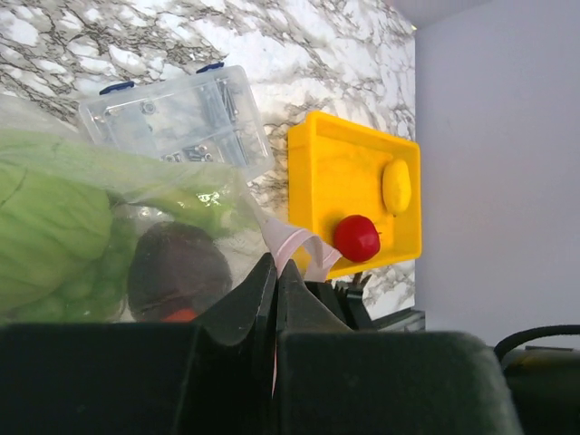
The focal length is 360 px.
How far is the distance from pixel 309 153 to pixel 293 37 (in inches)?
8.22

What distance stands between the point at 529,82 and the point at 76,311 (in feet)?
3.028

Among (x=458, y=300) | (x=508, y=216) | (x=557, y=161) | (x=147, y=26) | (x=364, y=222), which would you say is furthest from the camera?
(x=458, y=300)

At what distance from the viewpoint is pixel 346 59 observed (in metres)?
0.677

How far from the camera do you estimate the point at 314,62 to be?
606 millimetres

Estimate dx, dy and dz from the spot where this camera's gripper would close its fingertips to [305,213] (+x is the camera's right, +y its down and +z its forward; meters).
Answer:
(0.026, -0.031, 0.370)

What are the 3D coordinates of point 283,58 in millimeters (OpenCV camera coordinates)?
(-14, -254, 549)

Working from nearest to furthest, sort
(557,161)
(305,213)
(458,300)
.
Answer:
(305,213) < (557,161) < (458,300)

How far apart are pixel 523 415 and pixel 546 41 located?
0.878 m

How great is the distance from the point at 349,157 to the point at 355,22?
277mm

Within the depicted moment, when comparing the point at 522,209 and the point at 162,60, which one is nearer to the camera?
the point at 162,60

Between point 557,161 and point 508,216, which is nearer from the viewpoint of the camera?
point 557,161

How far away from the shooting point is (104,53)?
0.358 meters

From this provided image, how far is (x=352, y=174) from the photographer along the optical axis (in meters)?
0.685

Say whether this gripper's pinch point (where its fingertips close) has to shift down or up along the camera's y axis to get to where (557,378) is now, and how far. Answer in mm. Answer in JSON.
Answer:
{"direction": "down", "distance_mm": 45}

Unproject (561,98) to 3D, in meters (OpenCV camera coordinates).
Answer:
(0.559, -0.257, 0.729)

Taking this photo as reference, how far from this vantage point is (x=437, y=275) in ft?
2.939

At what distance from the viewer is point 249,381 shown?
0.061 meters

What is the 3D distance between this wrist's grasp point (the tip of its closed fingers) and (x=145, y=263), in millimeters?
129

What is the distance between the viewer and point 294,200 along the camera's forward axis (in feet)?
1.781

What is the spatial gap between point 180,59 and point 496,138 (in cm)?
71.6

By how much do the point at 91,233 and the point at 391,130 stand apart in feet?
2.321

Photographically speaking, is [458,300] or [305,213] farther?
[458,300]

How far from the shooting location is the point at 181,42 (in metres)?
0.421

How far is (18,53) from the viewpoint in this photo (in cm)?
30.6

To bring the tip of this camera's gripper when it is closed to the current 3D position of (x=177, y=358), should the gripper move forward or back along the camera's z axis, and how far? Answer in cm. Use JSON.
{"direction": "back", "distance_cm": 11.4}

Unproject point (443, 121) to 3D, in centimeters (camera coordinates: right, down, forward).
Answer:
(38.0, -25.1, 88.7)
